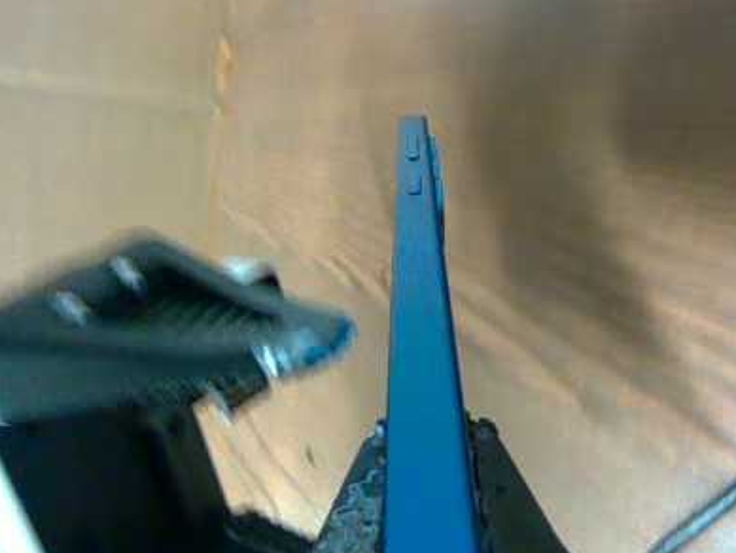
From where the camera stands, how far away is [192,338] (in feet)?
0.489

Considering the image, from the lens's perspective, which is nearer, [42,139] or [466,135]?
[466,135]

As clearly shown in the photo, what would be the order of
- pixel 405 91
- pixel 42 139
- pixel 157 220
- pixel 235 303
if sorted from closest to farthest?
pixel 235 303 → pixel 405 91 → pixel 42 139 → pixel 157 220

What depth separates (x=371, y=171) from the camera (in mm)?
413

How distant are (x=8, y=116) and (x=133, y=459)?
2.205ft

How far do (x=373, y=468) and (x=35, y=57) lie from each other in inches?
31.08

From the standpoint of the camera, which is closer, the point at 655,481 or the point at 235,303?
the point at 235,303

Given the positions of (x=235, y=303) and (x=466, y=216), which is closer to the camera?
(x=235, y=303)

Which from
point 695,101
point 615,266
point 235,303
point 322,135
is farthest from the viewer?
point 322,135

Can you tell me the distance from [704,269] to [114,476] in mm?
191

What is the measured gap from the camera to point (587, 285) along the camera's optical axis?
23.9 cm

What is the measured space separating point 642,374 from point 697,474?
0.037 metres

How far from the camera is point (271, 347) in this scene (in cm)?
14.4

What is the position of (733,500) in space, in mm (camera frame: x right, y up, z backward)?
(113, -69, -182)

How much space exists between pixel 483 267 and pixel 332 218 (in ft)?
0.641

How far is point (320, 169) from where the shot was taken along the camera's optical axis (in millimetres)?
495

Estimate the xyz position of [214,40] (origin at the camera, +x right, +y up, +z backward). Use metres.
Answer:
(-0.195, 0.302, -0.792)

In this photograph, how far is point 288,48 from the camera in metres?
0.578

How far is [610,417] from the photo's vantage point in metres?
0.227

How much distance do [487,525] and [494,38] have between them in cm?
27.6

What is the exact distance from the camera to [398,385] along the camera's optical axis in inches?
3.45

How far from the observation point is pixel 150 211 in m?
0.801

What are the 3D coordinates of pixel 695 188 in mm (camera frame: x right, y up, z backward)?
(110, 29, -196)
